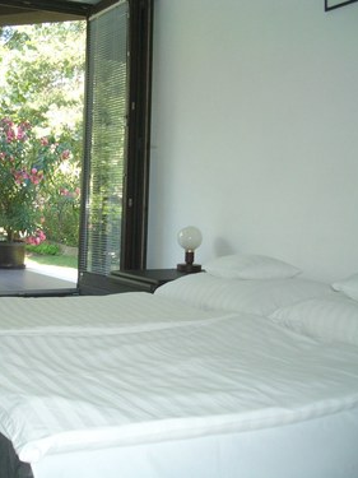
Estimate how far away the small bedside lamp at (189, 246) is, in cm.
391.0
